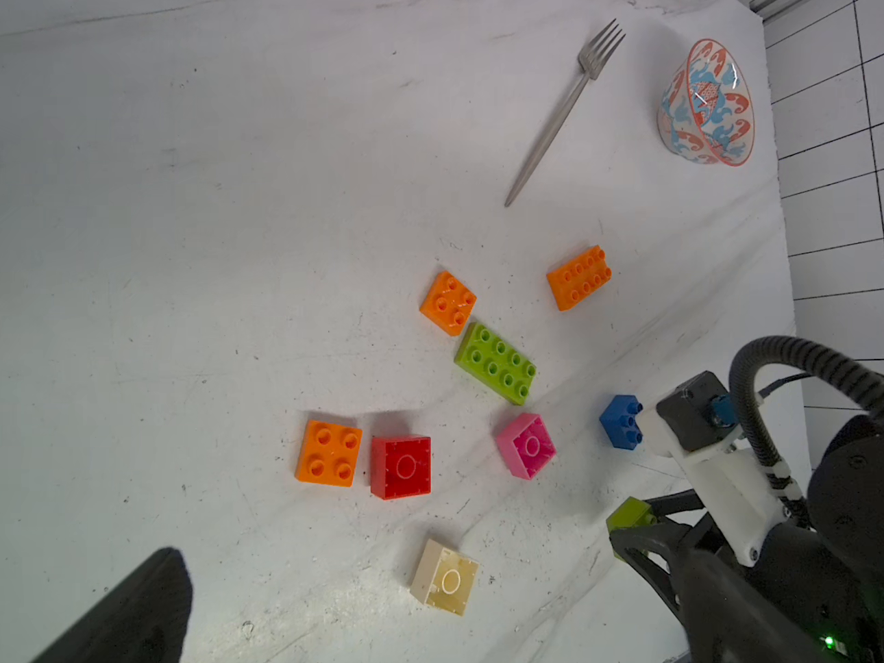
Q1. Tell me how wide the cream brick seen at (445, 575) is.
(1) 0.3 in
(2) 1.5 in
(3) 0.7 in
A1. 2

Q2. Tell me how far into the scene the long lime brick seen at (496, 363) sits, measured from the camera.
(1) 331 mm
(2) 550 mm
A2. 1

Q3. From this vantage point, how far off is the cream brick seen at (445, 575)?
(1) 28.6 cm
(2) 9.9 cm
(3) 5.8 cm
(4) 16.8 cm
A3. 1

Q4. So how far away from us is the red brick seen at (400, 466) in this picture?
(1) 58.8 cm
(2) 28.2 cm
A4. 2

